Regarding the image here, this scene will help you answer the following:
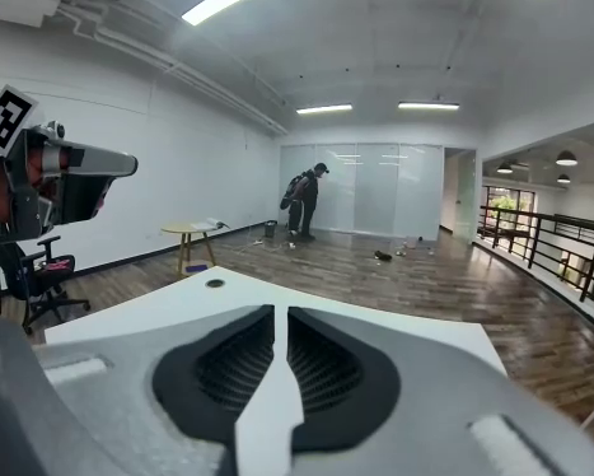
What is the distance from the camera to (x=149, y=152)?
199.1 centimetres

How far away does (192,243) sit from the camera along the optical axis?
10.057 ft

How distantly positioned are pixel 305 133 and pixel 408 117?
8.337 feet

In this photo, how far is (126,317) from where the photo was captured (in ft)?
1.096

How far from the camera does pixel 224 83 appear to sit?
274.8 cm

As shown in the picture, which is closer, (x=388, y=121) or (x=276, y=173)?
(x=388, y=121)

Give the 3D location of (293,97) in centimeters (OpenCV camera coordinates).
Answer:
(-4.7, -334.8, 394.3)

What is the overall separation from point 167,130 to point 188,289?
2.776 m

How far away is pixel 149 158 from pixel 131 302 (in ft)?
8.350

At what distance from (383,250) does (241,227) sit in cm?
292.8

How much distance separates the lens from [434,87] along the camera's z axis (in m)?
2.798

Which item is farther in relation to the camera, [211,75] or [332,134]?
[332,134]

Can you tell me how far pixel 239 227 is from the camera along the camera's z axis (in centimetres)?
410.6

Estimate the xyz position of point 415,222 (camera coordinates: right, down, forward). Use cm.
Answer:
(271.8, -32.3, 411.5)

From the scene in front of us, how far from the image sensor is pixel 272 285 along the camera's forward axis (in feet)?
1.930

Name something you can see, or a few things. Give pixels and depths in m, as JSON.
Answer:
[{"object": "person", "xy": [304, 197], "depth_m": 3.740}]

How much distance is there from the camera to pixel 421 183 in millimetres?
3899
